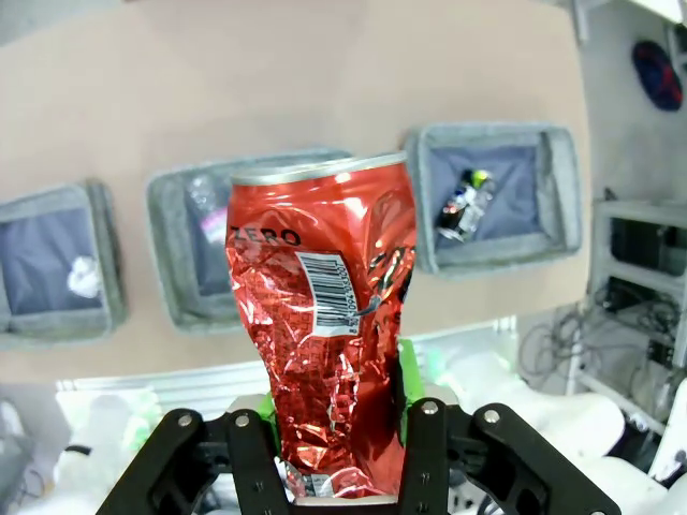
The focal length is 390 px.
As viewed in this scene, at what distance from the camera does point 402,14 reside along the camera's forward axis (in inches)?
20.90

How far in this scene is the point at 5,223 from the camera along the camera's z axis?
474 millimetres

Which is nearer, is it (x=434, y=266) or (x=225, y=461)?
(x=225, y=461)

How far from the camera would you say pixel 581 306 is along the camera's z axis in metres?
1.81

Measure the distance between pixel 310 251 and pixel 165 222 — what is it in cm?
48.8

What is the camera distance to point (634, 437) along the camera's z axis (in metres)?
1.52

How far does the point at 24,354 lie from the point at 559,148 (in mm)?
995

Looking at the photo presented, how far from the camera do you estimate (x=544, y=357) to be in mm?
1819

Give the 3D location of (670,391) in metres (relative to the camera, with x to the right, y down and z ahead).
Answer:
(1.374, 0.513, 1.154)

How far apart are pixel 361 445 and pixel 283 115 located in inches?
20.15

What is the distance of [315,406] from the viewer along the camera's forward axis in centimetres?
11.0

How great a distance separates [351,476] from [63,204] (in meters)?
0.59

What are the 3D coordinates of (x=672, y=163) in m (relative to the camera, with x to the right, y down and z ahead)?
(2.090, -0.656, 1.763)

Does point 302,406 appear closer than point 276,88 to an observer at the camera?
Yes

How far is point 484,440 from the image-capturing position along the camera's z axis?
0.307 feet

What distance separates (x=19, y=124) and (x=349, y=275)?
67.1 centimetres

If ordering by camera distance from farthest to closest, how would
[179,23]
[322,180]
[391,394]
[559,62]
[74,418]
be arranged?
[74,418] → [559,62] → [179,23] → [391,394] → [322,180]

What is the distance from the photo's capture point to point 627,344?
1587mm

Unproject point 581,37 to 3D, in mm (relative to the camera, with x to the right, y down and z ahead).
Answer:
(1225, -1175, 1477)

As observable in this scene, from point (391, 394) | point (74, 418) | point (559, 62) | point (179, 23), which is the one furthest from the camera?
point (74, 418)

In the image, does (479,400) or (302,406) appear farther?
(479,400)

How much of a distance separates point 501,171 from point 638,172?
1850 mm

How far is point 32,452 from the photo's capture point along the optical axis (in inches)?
57.06
